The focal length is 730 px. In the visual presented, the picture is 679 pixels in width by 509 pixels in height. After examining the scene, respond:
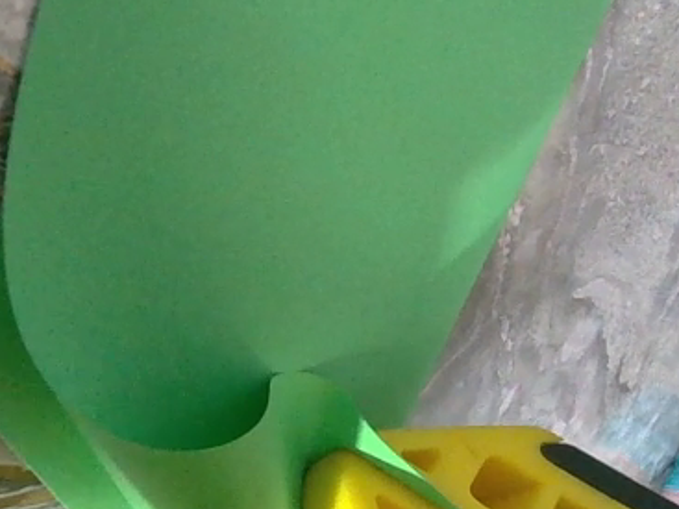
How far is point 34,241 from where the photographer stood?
0.07m

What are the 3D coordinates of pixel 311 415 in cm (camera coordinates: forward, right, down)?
(11.9, -0.5, 2.7)

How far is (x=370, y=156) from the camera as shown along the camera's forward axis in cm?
10.5

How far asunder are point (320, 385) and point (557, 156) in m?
0.07

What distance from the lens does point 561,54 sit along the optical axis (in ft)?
0.44

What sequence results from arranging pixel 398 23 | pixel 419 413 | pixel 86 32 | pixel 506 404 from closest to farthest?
pixel 86 32 → pixel 398 23 → pixel 419 413 → pixel 506 404

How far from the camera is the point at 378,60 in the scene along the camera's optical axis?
9.8cm

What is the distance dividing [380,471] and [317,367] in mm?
20

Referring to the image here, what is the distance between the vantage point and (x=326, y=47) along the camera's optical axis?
0.296 ft

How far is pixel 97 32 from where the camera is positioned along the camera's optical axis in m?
0.07

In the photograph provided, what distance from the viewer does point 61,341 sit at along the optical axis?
7.8 cm

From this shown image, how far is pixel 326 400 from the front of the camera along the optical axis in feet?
0.40

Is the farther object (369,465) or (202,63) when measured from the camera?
(369,465)

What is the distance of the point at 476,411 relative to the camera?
0.596 ft

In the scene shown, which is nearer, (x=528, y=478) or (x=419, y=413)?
(x=528, y=478)

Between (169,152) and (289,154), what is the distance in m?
0.02

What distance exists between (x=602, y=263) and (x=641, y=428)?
17.9 cm

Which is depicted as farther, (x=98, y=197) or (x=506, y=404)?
(x=506, y=404)

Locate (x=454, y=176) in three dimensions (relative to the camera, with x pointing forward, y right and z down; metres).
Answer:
(0.125, 0.019, -0.013)

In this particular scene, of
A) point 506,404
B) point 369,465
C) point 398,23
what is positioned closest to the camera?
point 398,23

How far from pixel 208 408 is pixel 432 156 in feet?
0.17

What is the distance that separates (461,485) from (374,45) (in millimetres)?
70

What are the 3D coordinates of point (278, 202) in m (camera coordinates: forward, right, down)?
(0.095, -0.008, -0.007)
